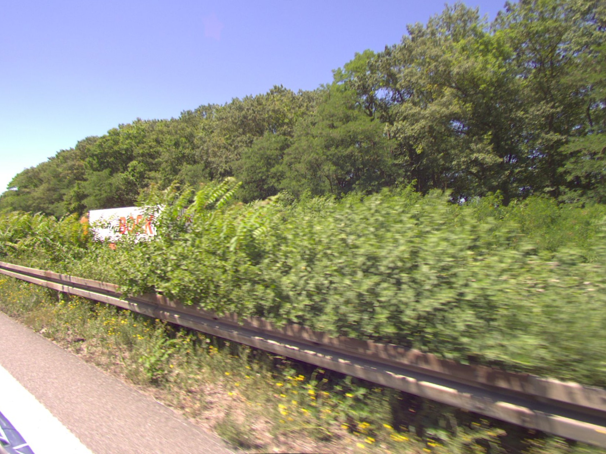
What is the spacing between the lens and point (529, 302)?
2.43m

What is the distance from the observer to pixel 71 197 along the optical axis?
2883 inches

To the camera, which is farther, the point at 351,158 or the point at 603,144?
the point at 351,158

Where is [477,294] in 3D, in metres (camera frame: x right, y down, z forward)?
(1.09, 0.41, 2.41)

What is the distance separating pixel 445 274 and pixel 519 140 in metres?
39.8

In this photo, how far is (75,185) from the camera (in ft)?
236

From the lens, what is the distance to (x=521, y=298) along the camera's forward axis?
248 cm

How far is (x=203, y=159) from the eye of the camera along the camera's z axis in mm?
56499

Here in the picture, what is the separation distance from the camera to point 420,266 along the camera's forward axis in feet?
8.46

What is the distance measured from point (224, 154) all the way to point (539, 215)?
133 ft

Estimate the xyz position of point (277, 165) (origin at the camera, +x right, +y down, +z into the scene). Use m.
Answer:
(-3.09, -6.98, 44.31)

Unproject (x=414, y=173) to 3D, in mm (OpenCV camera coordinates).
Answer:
(13298, -6186, 45816)

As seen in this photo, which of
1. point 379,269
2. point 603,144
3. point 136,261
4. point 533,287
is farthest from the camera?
point 603,144

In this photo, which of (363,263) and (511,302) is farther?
(363,263)

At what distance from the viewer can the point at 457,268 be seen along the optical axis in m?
2.47

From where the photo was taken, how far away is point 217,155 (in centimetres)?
5352

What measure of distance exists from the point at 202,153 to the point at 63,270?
49400mm

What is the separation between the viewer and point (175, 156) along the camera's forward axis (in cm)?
5888

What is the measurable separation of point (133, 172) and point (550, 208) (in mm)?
73377

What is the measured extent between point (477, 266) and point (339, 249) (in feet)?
5.00

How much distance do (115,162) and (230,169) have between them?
35642mm

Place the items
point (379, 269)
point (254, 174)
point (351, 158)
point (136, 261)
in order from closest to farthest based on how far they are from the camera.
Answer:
point (379, 269), point (136, 261), point (351, 158), point (254, 174)

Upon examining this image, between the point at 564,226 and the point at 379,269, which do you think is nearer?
the point at 379,269
